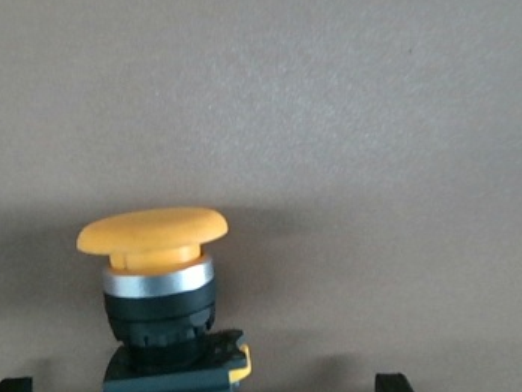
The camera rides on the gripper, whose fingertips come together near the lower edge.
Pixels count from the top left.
[request] how much do we translate the arm in the plane normal to the approach direction to target the yellow cap at <157, 240>
[reply] 1.1 cm left and 4.4 cm up.
